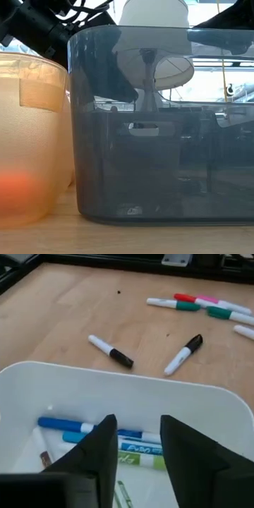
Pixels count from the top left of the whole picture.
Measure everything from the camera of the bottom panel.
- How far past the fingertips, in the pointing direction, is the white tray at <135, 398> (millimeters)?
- Ignoring sideways offset, the white tray at <135, 398> is ahead of the fingertips along the gripper's axis by 82 mm.
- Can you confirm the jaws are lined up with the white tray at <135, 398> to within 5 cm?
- yes
